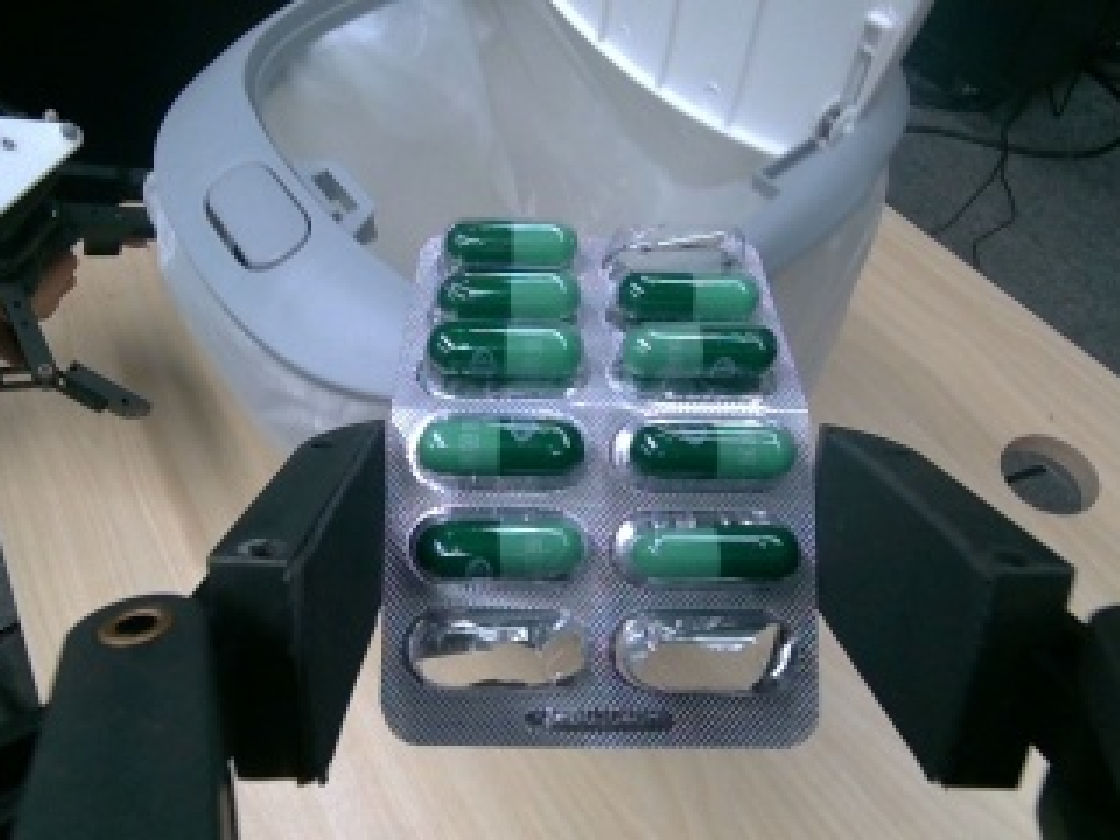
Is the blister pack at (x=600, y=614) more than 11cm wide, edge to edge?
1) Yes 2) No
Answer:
2
